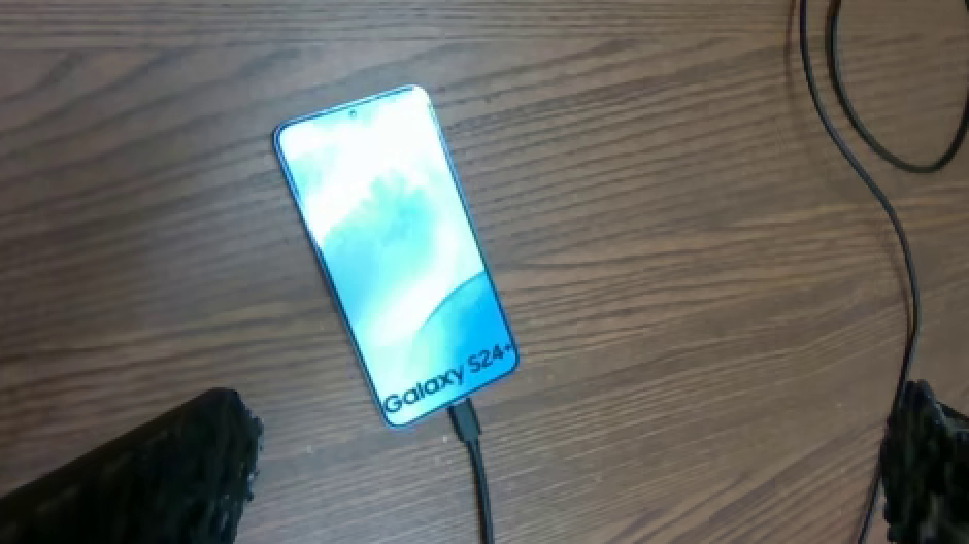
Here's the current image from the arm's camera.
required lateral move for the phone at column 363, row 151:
left
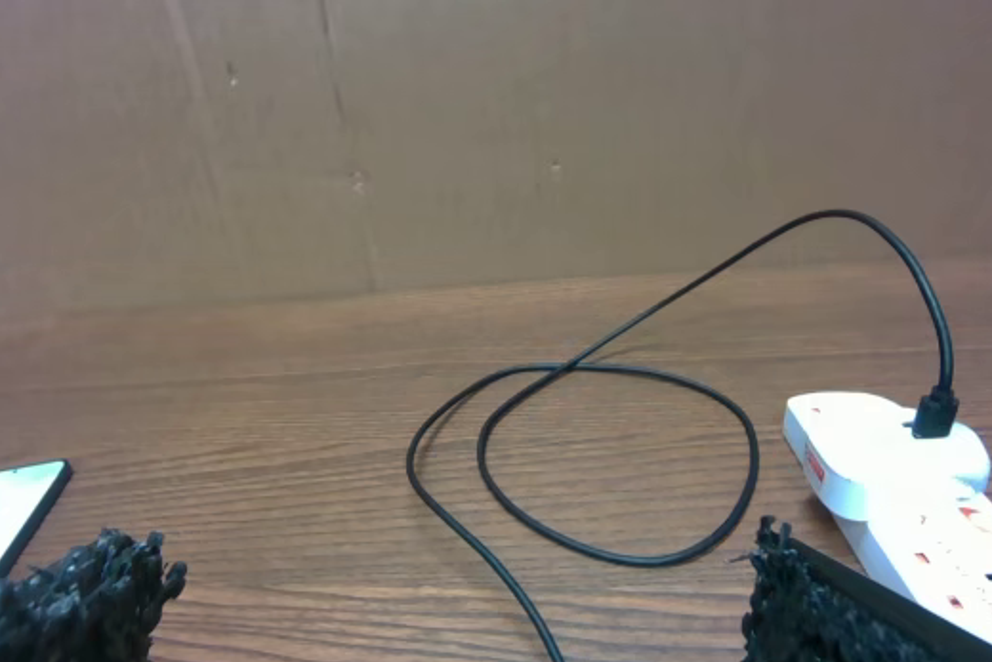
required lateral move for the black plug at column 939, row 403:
right
